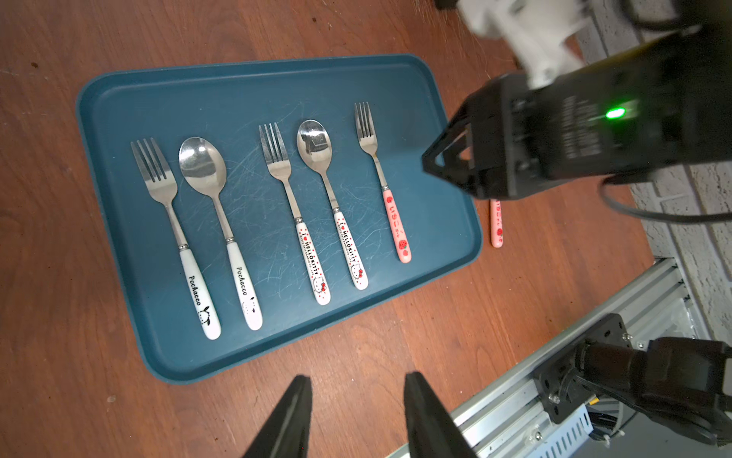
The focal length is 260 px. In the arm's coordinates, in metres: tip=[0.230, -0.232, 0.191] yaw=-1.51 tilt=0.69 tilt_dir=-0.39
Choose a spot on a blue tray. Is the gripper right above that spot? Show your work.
Blue tray: pixel (244, 90)
Where the gripper would land: (304, 310)
Error right in the image ~ -0.066 m
Error up in the image ~ 0.213 m
Image right, in the arm's axes = (cos(yaw), sin(yaw)) = (cos(-1.51), sin(-1.51)) = (0.061, -0.998)
Image up, in the arm's axes = (-sin(yaw), cos(yaw)) = (0.998, 0.061)
Move = error right * image right + error up * image up = -0.066 * (0.061, -0.998) + 0.213 * (0.998, 0.061) = (0.209, 0.079) m
New position = tip + move = (0.230, -0.232) + (0.209, 0.079) = (0.439, -0.153) m
Length of the move = sqrt(0.209**2 + 0.079**2) = 0.223 m
Lined up (within 0.02 m)? 0.223 >= 0.02, so no
